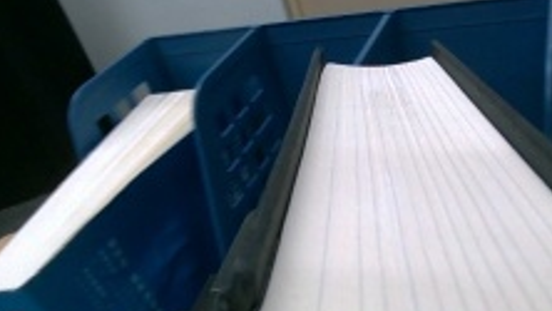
How far into the scene is the point at (538, 80), counting from the camera?
(A) 0.158 m
(B) 0.090 m
(C) 0.278 m
-> C
How far is the point at (130, 16) from where the picture was taken?
(A) 1.759 m
(B) 0.944 m
-> A
For the log: distance between the point at (130, 16) and the point at (538, 80)?
(A) 1.632 m
(B) 0.790 m
-> A
If you measured from the camera, would the point at (165, 95) or the point at (458, 26) be closer?
(A) the point at (458, 26)
(B) the point at (165, 95)
-> A
